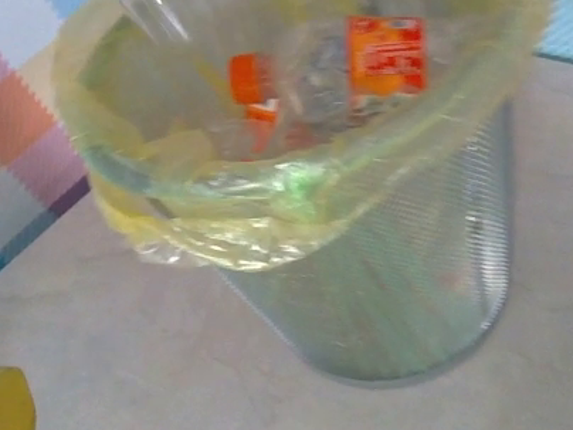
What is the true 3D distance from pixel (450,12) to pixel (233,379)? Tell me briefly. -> Roughly 0.348m in a straight line.
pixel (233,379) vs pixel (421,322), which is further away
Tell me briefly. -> Pixel (233,379) is further away.
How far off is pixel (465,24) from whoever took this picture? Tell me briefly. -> Close to 0.321m.
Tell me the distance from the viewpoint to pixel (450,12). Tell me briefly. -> It's 0.369m away.
